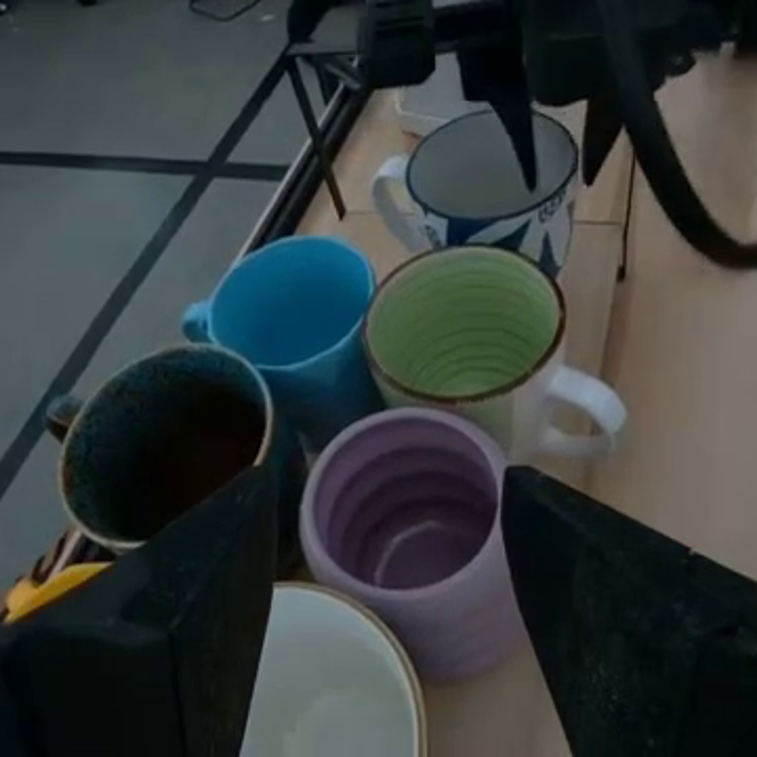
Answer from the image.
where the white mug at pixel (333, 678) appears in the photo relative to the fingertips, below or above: below
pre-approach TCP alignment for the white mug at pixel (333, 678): 1.2 cm left, 11.1 cm down
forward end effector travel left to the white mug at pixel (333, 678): 8.0 cm
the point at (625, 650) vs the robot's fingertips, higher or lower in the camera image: lower
